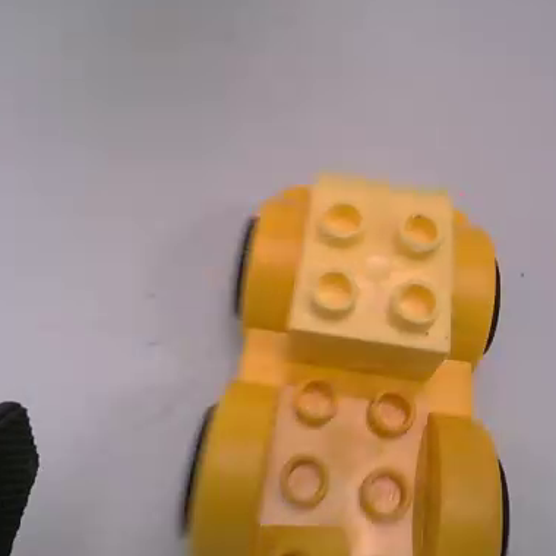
Is the gripper going to be short of the pale yellow block at 372,262 even after moving 2 centimeters in the direction it points? Yes or no?
Answer: yes
To center the gripper on the pale yellow block at 372,262, go left or right?
Answer: The answer is right.
